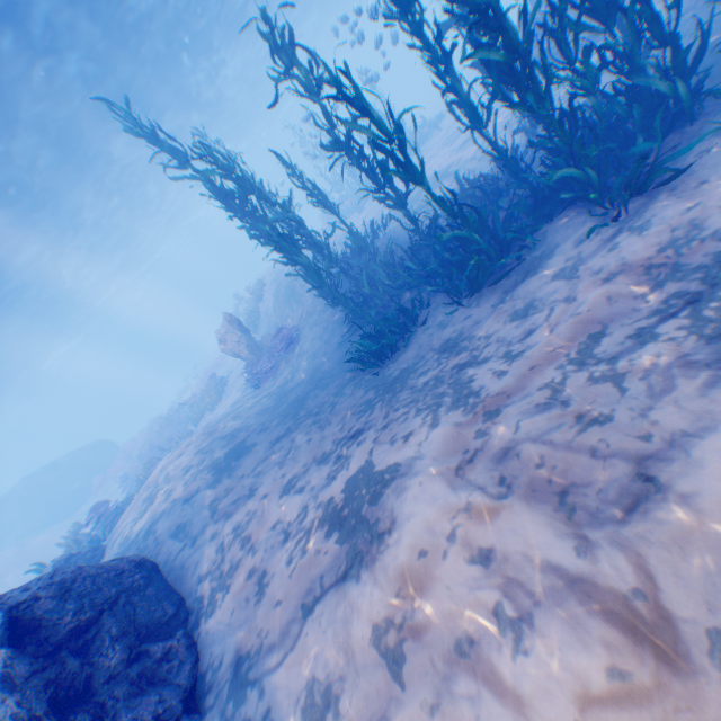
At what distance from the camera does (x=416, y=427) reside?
4684 millimetres

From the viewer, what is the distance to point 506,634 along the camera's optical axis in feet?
8.37

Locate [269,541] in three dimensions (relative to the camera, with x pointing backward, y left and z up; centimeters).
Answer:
(-519, 131, -260)

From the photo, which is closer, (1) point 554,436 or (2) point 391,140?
(1) point 554,436

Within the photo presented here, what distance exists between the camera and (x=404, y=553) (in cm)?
333

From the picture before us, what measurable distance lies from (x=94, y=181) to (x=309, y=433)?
2342 cm

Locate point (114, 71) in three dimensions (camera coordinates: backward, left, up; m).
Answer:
(-15.84, 10.81, 12.69)

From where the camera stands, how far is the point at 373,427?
560 cm

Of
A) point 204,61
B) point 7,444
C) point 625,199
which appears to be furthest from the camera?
point 7,444

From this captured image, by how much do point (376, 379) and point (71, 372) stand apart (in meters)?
67.8

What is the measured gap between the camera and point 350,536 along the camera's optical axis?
396 centimetres

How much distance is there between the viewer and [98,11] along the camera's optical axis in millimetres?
12922

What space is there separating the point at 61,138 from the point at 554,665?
2325 centimetres

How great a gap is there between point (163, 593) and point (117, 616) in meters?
0.96

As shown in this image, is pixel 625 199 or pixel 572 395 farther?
pixel 625 199

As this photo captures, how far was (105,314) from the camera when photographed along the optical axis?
48.2 m

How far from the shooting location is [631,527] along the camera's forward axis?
8.09 ft

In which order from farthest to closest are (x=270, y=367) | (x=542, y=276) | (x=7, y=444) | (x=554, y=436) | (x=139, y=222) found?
(x=7, y=444) > (x=139, y=222) > (x=270, y=367) > (x=542, y=276) > (x=554, y=436)

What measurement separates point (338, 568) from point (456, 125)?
2264cm

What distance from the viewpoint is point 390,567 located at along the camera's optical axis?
3361 millimetres

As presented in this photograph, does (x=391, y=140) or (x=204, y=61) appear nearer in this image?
(x=391, y=140)

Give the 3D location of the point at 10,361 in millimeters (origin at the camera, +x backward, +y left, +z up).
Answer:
(-30703, 29792, -48)

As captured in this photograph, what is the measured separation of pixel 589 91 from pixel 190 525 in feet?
33.6
